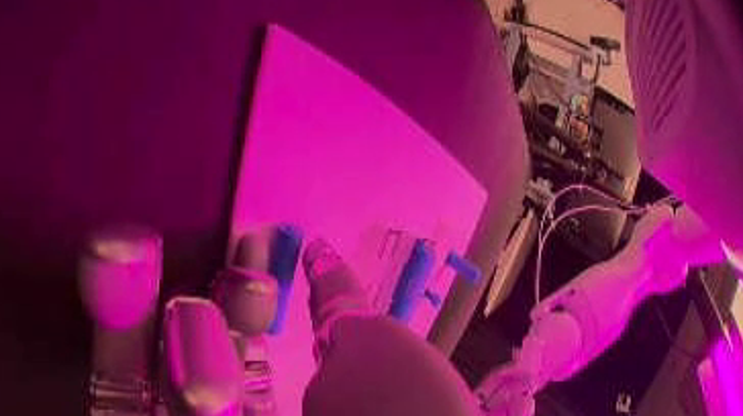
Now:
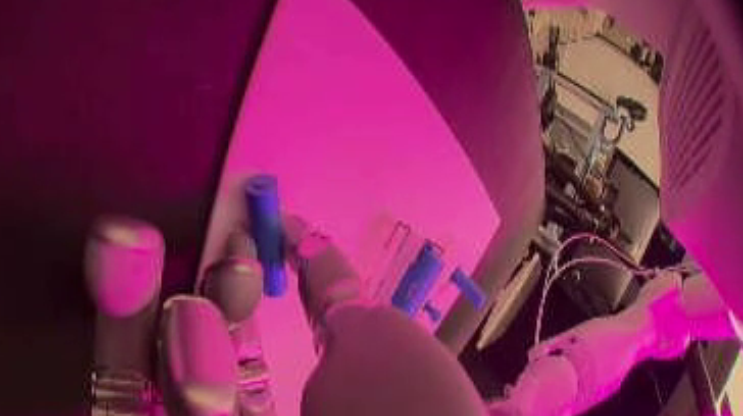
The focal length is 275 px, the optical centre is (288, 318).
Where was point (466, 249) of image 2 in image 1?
[456, 235]
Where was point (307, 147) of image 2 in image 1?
[307, 192]
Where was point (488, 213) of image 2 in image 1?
[475, 194]
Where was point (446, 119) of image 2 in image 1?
[424, 128]
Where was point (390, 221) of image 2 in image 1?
[383, 231]
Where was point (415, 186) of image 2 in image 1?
[403, 195]
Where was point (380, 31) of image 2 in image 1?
[359, 72]
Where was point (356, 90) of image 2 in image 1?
[343, 131]
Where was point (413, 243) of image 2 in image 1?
[405, 245]
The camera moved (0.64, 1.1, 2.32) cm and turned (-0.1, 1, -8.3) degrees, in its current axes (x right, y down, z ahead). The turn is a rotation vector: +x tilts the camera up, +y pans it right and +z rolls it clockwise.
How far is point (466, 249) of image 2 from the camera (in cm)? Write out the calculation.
In image 1: (456, 235)
Lens distortion: too large to triangulate
Depth by eye ~ 29.4 cm
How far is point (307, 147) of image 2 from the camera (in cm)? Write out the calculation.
In image 1: (307, 192)
Lens distortion: too large to triangulate
Depth by eye ~ 11.8 cm
